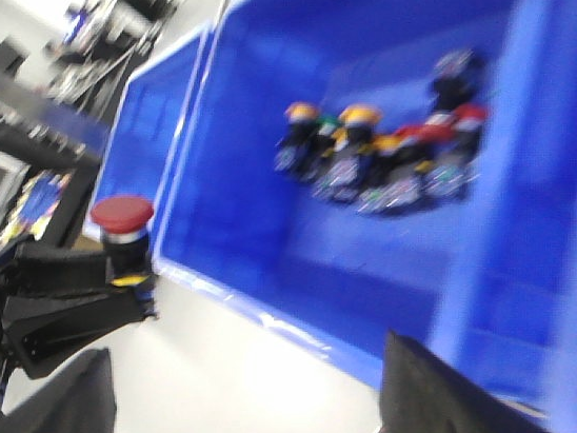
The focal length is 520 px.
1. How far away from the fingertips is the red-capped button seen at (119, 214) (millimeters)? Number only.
208
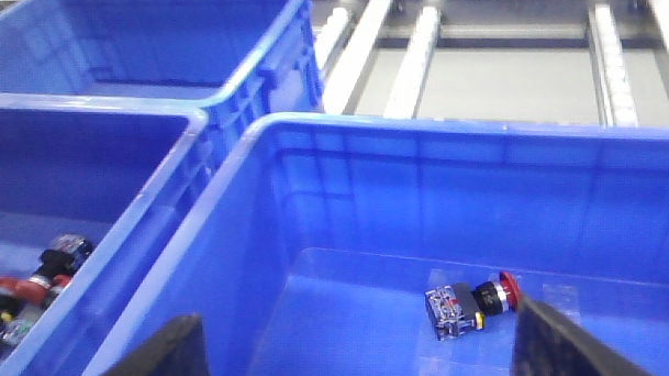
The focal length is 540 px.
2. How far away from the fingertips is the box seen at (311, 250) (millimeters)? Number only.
449
